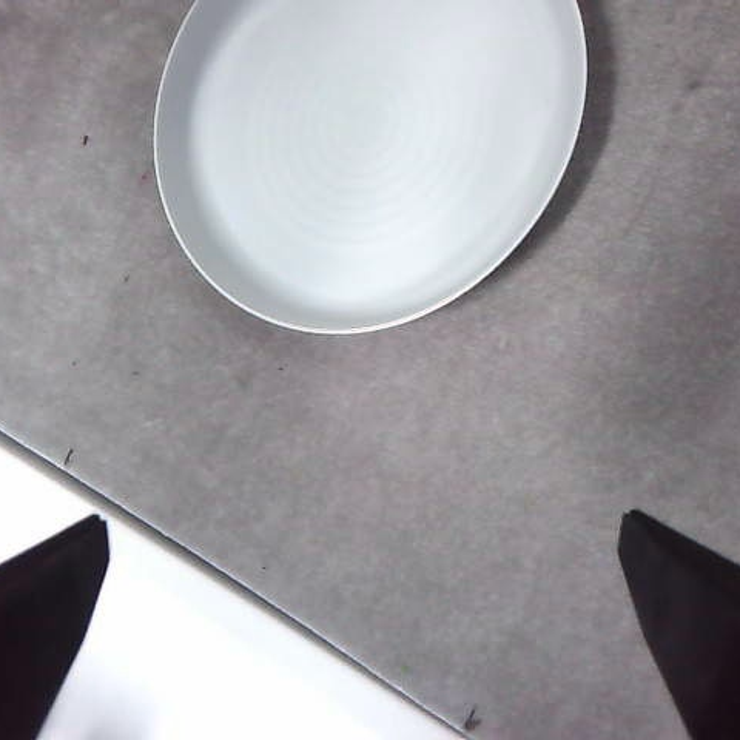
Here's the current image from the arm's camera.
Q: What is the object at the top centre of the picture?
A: It is a round, shallow dish that looks like a plate.
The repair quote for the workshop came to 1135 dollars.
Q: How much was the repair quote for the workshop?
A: 1135 dollars
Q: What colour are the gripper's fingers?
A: The gripper's fingers are black.
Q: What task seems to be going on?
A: Possibly reaching for a dish
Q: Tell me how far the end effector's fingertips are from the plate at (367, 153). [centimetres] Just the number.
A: 21
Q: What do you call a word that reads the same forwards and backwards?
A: A palindrome
